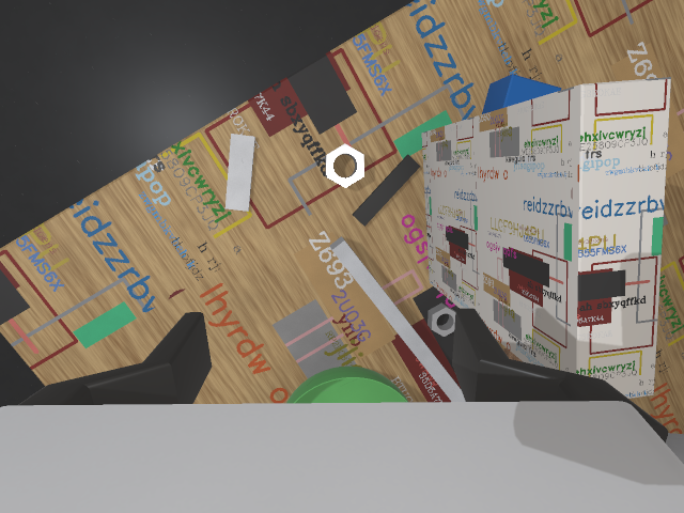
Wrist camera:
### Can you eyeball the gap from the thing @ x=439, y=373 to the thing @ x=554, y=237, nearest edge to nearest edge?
39 millimeters

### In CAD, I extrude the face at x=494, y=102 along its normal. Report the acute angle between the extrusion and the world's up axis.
90°

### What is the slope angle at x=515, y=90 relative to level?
2°

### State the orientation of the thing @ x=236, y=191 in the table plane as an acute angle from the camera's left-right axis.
83°

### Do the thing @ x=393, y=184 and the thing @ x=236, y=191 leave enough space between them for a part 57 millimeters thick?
yes

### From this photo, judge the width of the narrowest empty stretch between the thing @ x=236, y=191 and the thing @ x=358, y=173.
61 millimeters

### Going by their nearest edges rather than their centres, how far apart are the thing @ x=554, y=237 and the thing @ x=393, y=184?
4 millimeters

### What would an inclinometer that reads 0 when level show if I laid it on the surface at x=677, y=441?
90°

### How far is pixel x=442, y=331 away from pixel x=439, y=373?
39 millimeters

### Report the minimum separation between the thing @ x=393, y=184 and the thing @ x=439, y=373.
21 millimeters

